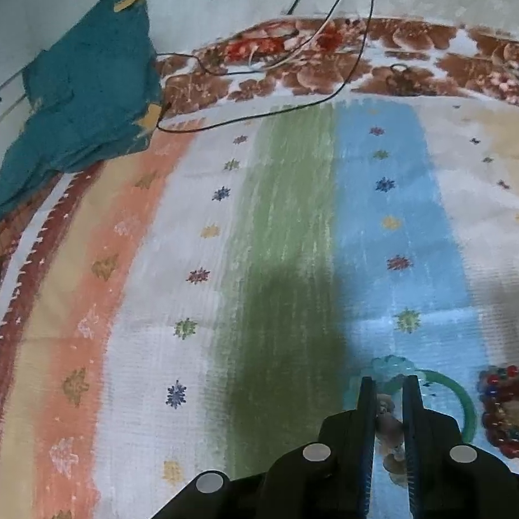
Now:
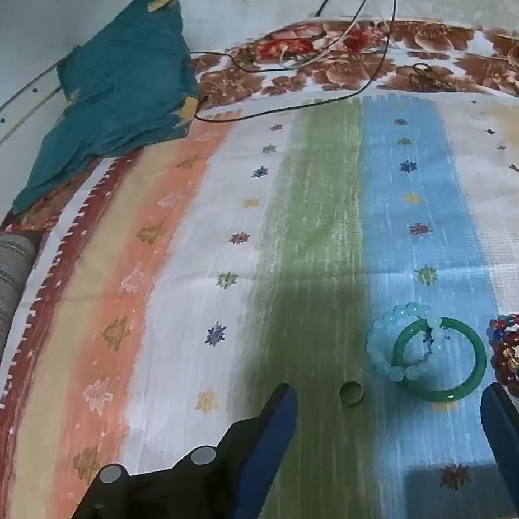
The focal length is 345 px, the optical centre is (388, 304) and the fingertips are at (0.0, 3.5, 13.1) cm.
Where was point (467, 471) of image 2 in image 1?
out of view
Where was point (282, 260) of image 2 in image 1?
[245, 304]
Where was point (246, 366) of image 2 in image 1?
[210, 434]
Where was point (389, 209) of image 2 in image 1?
[364, 237]
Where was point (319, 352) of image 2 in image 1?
[291, 417]
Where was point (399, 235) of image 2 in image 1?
[376, 271]
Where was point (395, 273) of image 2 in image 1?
[372, 319]
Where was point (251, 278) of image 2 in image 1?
[211, 327]
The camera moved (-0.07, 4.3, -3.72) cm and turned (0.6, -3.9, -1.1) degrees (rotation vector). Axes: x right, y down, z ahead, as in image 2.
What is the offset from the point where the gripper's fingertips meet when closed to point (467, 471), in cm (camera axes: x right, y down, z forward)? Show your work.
Same point in image 1: out of view, so can't triangulate
Depth by eye ≈ 22.0 cm
Right of the camera ≈ 5.6 cm
Down from the camera ≈ 11.8 cm
Offset = (right, down, depth) - fingertips = (5.6, 11.8, 22.0) - (0.0, 3.5, 13.1) = (5.6, 8.3, 8.9) cm
If I closed now, would that point be between the fingertips? no
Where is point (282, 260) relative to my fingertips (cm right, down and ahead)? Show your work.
Same point in image 1: (245, 304)
Lens distortion: small
Corrected for the turn = (245, 304) rotated by (-0.6, 3.9, 1.1) degrees = (272, 305)
Shift in y = 305 - 260 = 45 px
Pixels from centre = 305 - 304 = 1 px
Depth = (focal length * move down - pixels from centre * move ahead) / shift = (345 * 4.3 - 1 * (-3.72)) / 45 = (1483.5 - (-3.72)) / 45 = 1487.22 / 45 = 33.0 cm
Right of the camera ≈ -10.5 cm
Down from the camera ≈ -4.4 cm
Offset = (right, down, depth) - fingertips = (-10.5, -4.4, 33.0) - (0.0, 3.5, 13.1) = (-10.5, -7.9, 19.9) cm
If I closed now, would that point be between the fingertips? no
